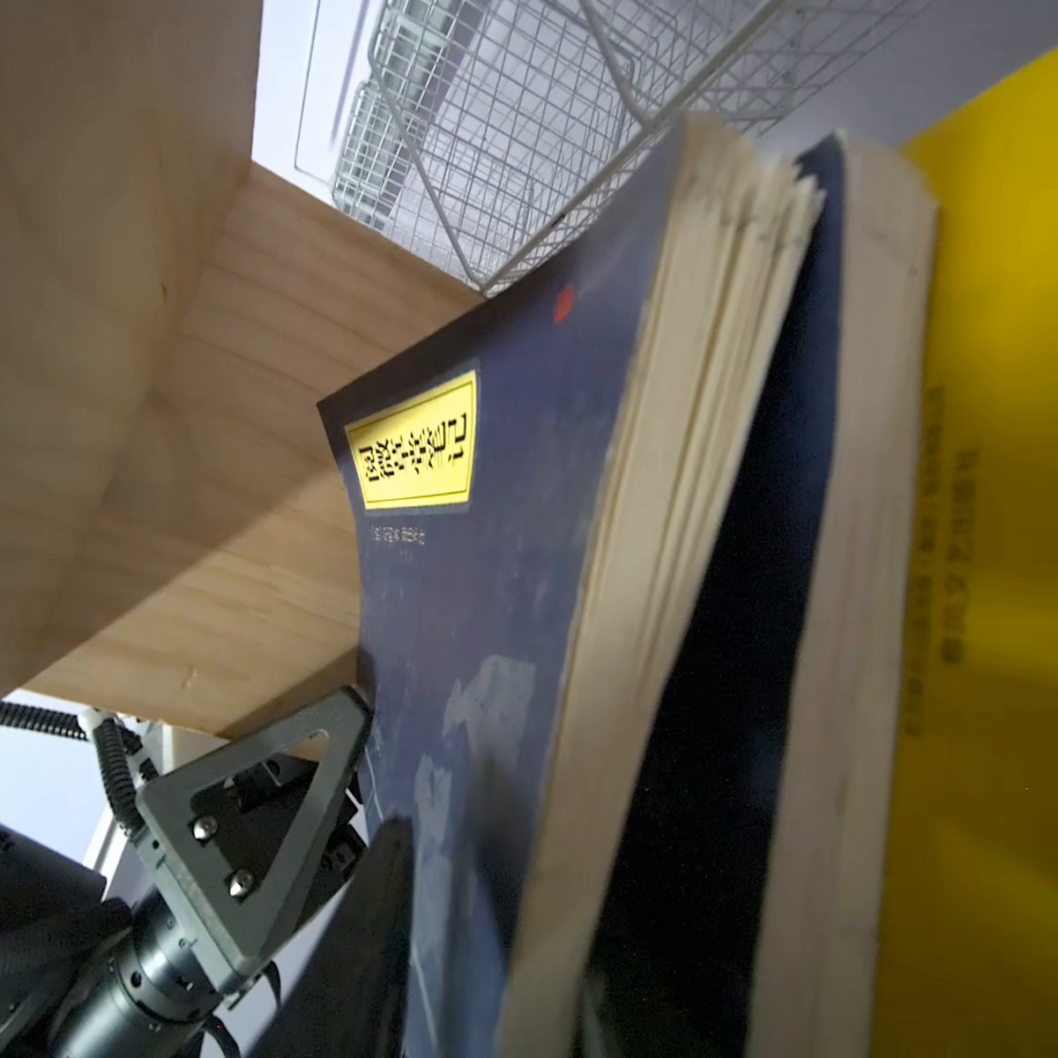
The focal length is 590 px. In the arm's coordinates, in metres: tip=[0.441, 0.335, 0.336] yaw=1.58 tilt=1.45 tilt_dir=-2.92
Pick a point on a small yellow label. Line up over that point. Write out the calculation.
Small yellow label: pixel (412, 446)
Spot straight below the gripper: (468, 848)
Error right in the picture ≈ 0.002 m
Error up in the picture ≈ 0.089 m
Picture right, in the arm's axes = (cos(yaw), sin(yaw)) = (cos(1.58), sin(1.58)) = (-0.009, 1.000)
Picture up, in the arm's axes = (-sin(yaw), cos(yaw)) = (-1.000, -0.009)
Move = error right × picture right + error up × picture up = 0.002 × (-0.009, 1.000) + 0.089 × (-1.000, -0.009) = (-0.089, 0.001) m
Target = tip + move = (0.441, 0.335) + (-0.089, 0.001) = (0.352, 0.336) m
Distance to move = √((-0.089)² + 0.001²) = 0.089 m
Lined up before moving (within 0.02 m)? 0.089 ≥ 0.02, so no
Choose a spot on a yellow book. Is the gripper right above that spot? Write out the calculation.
Yellow book: pixel (1046, 262)
Spot straight below the gripper: (468, 848)
Error right in the picture ≈ 0.097 m
Error up in the picture ≈ 0.023 m
Picture right, in the arm's axes = (cos(yaw), sin(yaw)) = (cos(1.58), sin(1.58)) = (-0.009, 1.000)
Picture up, in the arm's axes = (-sin(yaw), cos(yaw)) = (-1.000, -0.009)
Move = error right × picture right + error up × picture up = 0.097 × (-0.009, 1.000) + 0.023 × (-1.000, -0.009) = (-0.024, 0.097) m
Target = tip + move = (0.441, 0.335) + (-0.024, 0.097) = (0.417, 0.432) m
Distance to move = √((-0.024)² + 0.097²) = 0.100 m
Lined up (within 0.02 m)? 0.100 ≥ 0.02, so no
